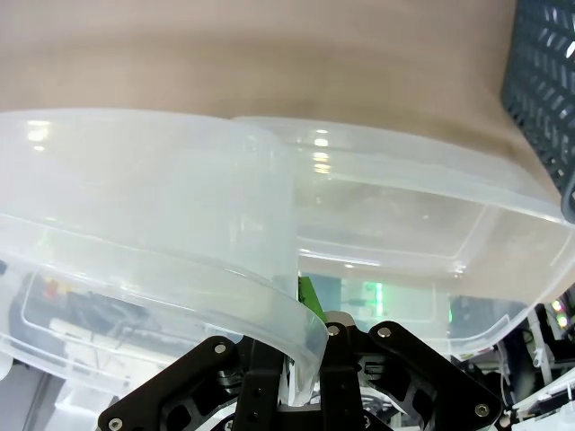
<question>How far is the smaller basket near x=404, y=202 from where the picture was taken in m? No need to be exact. Digits only.</question>
<answer>0.30</answer>
<question>What distance is the lattice basket near x=544, y=81 from the camera at in m? No need to be exact. Digits only.</question>
<answer>0.15</answer>
<question>What's the z-distance of the spot at x=489, y=147 from the camera in m? No need to be exact. Digits only.</question>
<answer>0.25</answer>
<question>If you stretched a string from the spot at x=382, y=40 straight to the smaller basket near x=404, y=202, how long would it be in m? No need to be exact. Digits only.</question>
<answer>0.16</answer>
<question>Which lies at a shorter distance from the camera: the spot at x=382, y=40 or the spot at x=385, y=255?</question>
<answer>spot at x=382, y=40</answer>
<question>Tell me how far into the scene the spot at x=489, y=100 sits, measured from the camera. Report lengths in m. No need to be exact. Digits only.</question>
<answer>0.22</answer>
